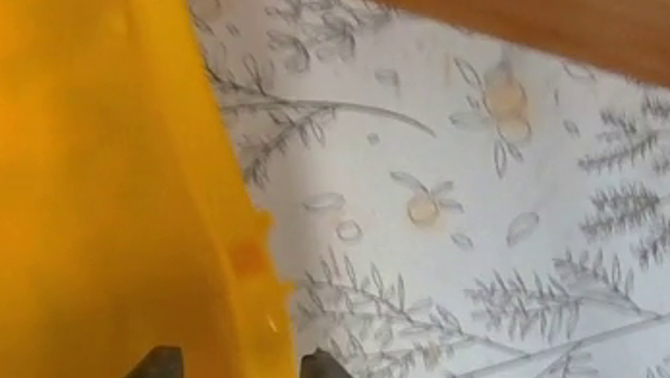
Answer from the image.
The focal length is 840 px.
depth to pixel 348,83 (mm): 253
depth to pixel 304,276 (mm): 239
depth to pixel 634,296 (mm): 249
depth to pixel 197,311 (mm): 231
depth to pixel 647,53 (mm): 247
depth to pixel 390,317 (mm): 240
